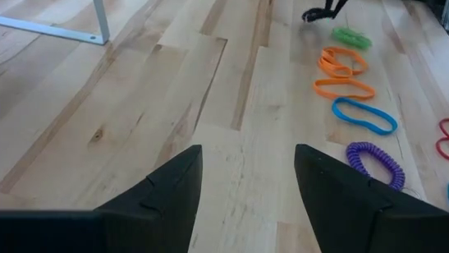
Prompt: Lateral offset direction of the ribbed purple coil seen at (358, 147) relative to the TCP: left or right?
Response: Right, that's it.

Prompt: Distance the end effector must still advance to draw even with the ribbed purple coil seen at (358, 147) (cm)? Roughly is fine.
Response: 14 centimetres or so.

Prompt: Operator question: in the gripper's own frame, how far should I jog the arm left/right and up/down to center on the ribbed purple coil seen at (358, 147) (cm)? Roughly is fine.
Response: Move the gripper 12 centimetres to the right and 7 centimetres down.

